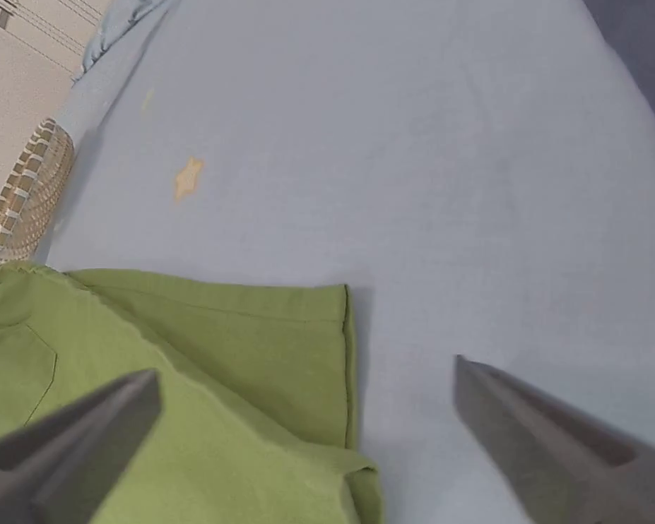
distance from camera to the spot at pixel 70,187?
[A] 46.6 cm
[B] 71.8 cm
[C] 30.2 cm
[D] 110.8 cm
A
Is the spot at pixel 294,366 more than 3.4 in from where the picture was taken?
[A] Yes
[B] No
A
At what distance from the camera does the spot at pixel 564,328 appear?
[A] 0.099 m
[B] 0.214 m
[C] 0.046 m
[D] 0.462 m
A
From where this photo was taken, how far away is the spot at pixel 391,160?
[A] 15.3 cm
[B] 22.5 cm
A
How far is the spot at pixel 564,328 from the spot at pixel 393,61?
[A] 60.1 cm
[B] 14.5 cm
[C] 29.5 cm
B
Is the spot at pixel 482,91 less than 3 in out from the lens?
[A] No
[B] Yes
A
